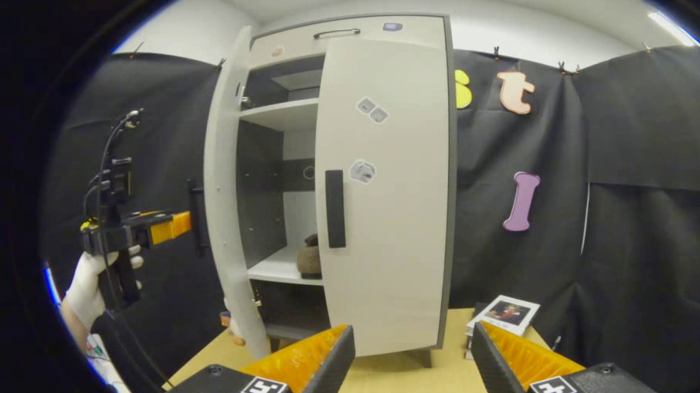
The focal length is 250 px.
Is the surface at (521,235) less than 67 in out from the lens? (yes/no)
Yes.
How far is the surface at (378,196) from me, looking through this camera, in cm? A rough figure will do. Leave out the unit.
48
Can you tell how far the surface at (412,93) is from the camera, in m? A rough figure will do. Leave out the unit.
0.46
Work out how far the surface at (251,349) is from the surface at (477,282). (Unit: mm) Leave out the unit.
993
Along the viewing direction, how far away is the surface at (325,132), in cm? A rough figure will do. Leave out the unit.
48
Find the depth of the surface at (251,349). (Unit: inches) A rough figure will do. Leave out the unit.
19
